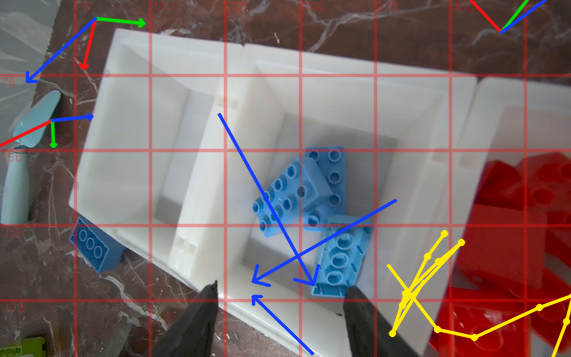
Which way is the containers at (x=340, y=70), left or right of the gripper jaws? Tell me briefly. Easy: right.
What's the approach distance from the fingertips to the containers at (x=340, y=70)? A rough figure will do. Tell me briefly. About 56 millimetres along the axis.
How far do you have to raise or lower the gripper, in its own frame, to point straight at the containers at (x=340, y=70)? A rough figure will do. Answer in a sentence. I'd say 88 millimetres up.
